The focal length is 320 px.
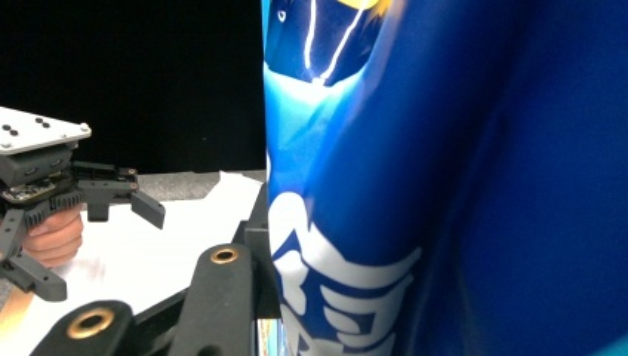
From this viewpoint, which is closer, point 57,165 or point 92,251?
point 57,165

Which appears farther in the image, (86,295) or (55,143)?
(86,295)

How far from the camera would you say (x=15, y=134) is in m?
0.239

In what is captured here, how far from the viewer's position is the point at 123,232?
400 mm

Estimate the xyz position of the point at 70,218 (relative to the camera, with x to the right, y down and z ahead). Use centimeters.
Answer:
(-22.2, 3.7, 29.1)

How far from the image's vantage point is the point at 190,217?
0.433 meters

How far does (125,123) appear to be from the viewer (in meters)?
0.467

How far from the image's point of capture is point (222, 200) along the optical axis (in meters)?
0.335

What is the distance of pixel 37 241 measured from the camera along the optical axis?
0.914 ft

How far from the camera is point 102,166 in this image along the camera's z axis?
31.1 centimetres

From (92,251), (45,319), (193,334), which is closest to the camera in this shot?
(193,334)

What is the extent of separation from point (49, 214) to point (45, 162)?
0.145 ft

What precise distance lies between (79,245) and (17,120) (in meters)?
0.128

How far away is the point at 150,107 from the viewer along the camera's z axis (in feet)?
1.511

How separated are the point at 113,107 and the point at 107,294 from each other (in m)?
0.260

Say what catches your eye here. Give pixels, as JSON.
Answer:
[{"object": "pouch", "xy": [445, 184]}]

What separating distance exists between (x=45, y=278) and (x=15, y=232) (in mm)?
44

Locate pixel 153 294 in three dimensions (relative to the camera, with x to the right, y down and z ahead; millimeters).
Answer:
(-171, 124, 342)
